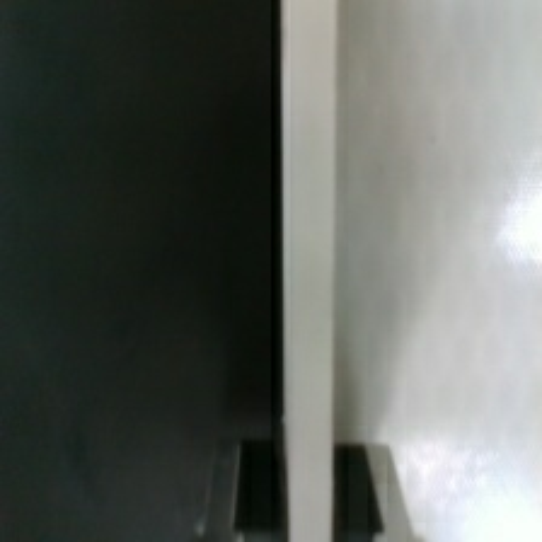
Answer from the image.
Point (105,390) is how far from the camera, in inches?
Roughly 4 inches.
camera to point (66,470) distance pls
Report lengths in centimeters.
11 centimeters from the camera.
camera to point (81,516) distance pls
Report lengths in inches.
About 4 inches from the camera.
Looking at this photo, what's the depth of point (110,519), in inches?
About 4 inches.
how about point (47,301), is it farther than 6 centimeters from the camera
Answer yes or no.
yes
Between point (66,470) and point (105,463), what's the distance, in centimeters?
Close to 1 centimeter.
